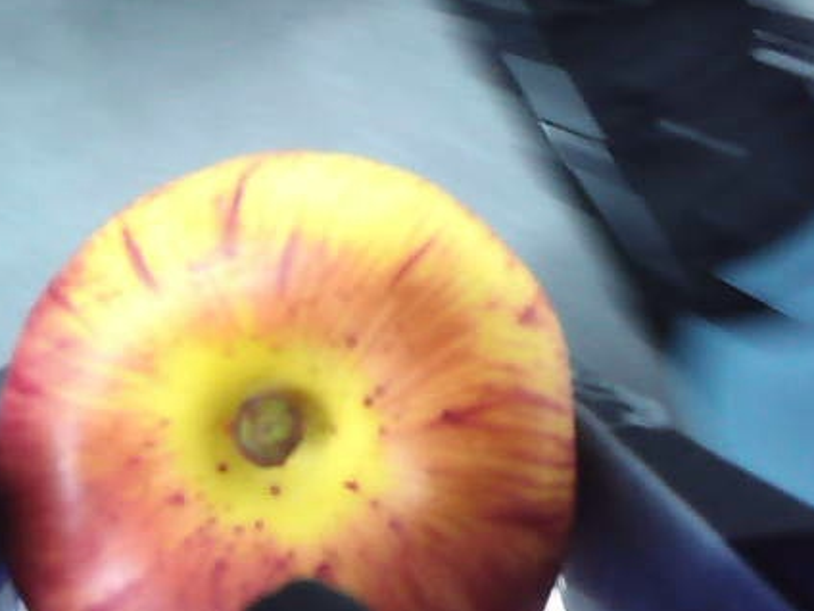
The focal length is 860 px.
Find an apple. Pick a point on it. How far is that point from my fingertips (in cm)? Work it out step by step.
Where the fingertips would meet: at (290, 359), depth ≈ 13.4 cm
Apple: at (296, 371), depth ≈ 8.9 cm
Ahead = object depth - fingertip depth = 8.9 - 13.4 = -4.5 cm
Right of the fingertips ≈ 0.1 cm
Down from the fingertips ≈ -0.7 cm
Straight-line distance = √(ahead² + right² + down²) = √((-4.5)² + 0.1² + (-0.7)²) = 4.6 cm
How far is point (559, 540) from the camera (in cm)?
9.2
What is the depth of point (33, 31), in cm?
32.2
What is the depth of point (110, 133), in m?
0.316
